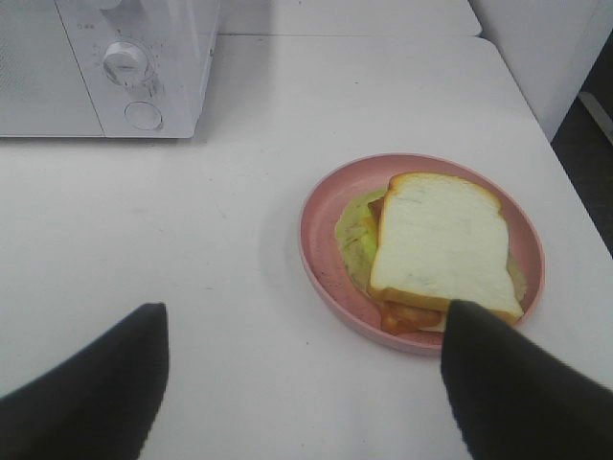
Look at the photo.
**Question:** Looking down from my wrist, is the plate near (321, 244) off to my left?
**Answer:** Nope.

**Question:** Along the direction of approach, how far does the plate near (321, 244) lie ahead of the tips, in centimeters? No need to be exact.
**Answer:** 29 cm.

